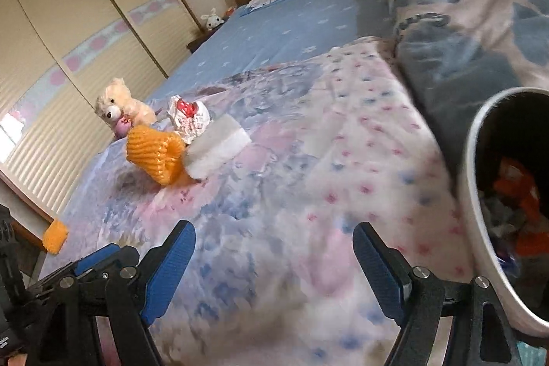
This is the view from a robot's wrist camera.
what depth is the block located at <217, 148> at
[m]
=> About 0.249 meters
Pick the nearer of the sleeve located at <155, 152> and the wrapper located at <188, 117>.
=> The sleeve
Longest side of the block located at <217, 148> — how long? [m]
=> About 0.078 meters
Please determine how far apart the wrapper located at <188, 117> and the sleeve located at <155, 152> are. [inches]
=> About 3.0 inches
